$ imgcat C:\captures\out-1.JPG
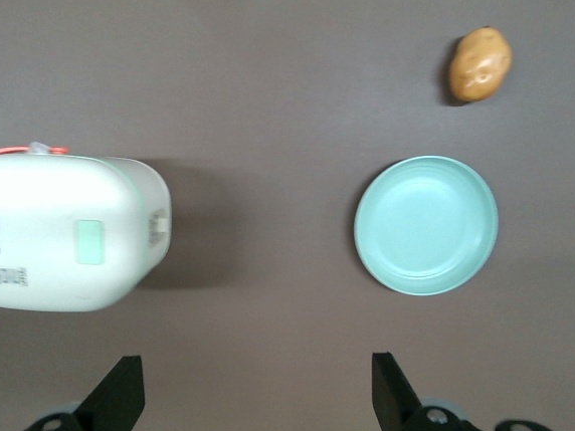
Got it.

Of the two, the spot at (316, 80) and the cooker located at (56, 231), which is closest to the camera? The cooker located at (56, 231).
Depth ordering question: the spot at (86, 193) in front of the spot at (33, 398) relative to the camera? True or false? True.
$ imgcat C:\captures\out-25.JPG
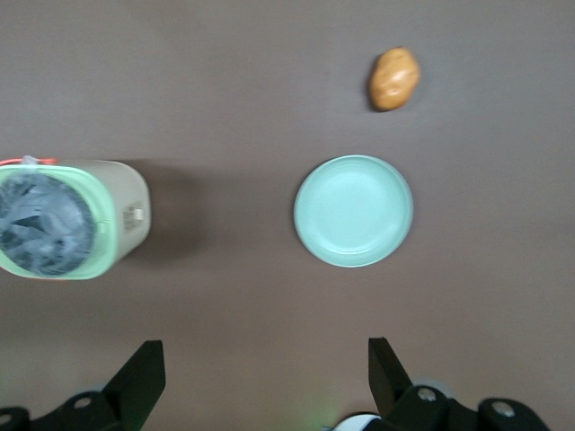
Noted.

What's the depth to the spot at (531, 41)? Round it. 55 cm.
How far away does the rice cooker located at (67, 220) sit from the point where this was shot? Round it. 44 cm.
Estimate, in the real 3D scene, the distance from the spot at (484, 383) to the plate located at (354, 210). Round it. 46 cm.
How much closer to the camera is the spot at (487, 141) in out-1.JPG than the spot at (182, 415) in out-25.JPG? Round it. 19 cm.
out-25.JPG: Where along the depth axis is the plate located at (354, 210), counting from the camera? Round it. 61 cm.
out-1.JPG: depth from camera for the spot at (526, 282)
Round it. 58 cm.
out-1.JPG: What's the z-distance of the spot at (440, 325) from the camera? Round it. 59 cm.
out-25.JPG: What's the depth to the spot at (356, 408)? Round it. 72 cm.
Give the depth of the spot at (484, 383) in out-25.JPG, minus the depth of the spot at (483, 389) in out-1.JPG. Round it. 9 cm.
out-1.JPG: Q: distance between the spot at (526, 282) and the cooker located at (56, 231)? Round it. 62 cm.
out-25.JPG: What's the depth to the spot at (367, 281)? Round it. 65 cm.
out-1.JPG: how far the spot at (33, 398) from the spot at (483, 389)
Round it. 71 cm.
